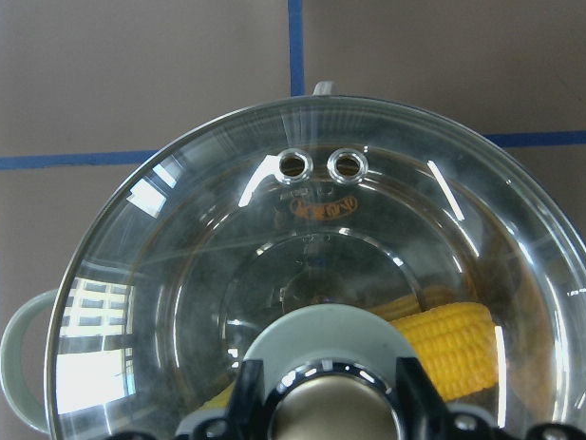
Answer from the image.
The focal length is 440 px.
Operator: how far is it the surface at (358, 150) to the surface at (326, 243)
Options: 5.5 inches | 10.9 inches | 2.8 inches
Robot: 2.8 inches
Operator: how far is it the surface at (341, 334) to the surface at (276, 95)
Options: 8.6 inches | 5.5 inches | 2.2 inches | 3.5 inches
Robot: 8.6 inches
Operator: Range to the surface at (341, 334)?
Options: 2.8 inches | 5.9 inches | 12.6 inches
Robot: 5.9 inches
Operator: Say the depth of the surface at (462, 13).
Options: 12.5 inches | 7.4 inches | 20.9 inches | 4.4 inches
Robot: 12.5 inches
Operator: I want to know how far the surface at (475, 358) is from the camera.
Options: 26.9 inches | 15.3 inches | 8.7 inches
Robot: 8.7 inches
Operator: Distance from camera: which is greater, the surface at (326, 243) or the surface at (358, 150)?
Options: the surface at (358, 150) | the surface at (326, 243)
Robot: the surface at (326, 243)
